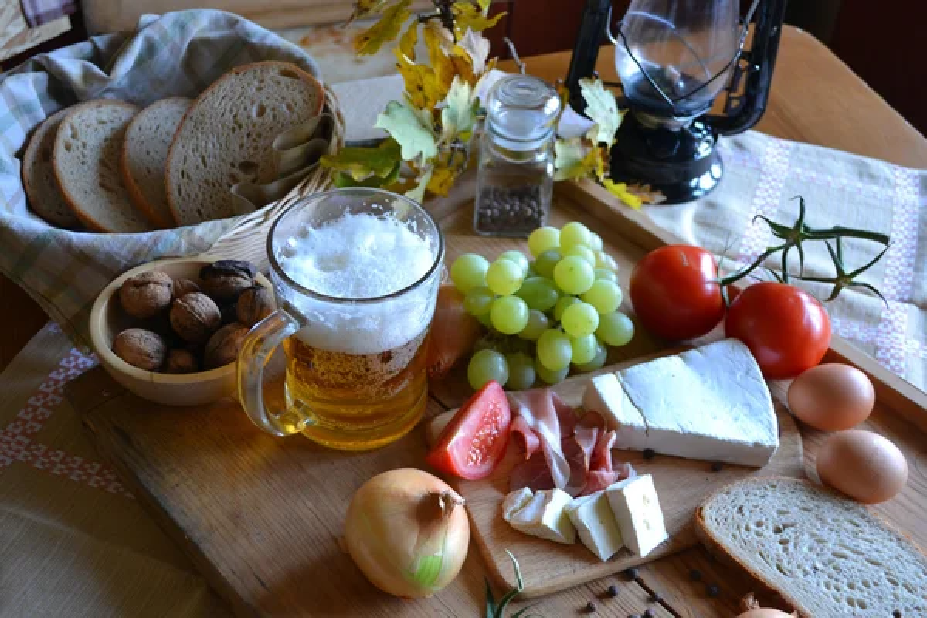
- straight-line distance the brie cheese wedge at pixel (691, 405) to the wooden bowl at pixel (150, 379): 30.2 cm
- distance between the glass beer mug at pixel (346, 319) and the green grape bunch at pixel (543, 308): 16.5 cm
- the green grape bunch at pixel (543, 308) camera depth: 81.0 cm
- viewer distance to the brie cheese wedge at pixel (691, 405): 76.8 cm
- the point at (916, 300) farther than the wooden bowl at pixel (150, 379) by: 18.0 cm
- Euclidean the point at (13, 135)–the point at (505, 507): 41.0 cm
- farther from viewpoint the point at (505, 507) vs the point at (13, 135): The point at (13, 135)
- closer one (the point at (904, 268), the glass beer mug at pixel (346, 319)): The glass beer mug at pixel (346, 319)
